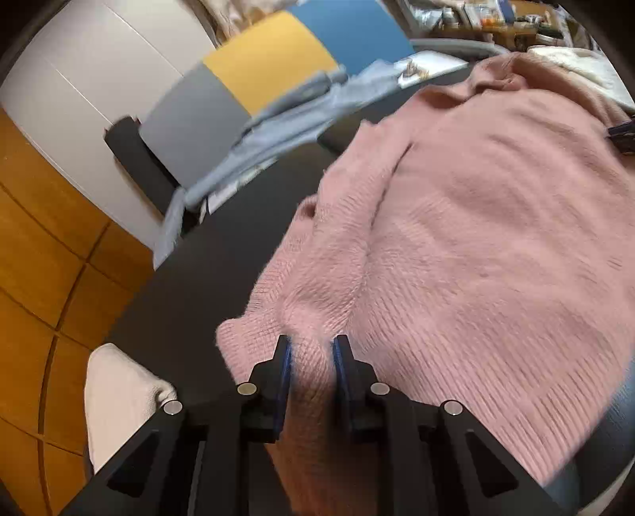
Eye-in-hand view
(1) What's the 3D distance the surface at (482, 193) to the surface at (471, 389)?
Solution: Close to 0.106 m.
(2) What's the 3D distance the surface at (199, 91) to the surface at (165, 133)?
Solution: Close to 0.204 m.
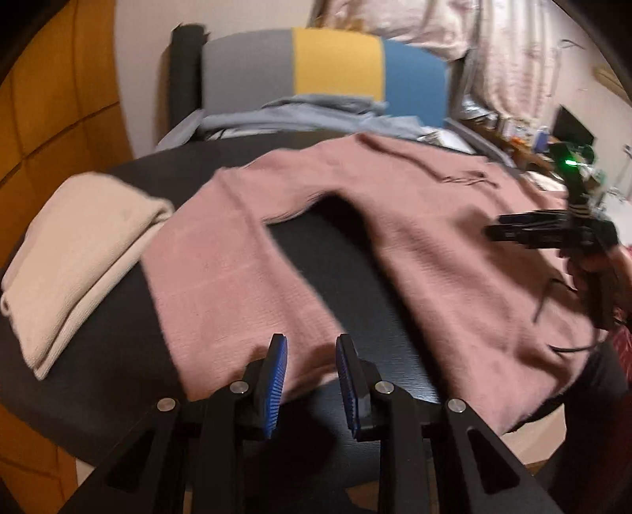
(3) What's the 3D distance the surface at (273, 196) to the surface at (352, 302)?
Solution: Close to 0.147 m.
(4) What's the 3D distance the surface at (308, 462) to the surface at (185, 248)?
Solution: Close to 0.198 m.
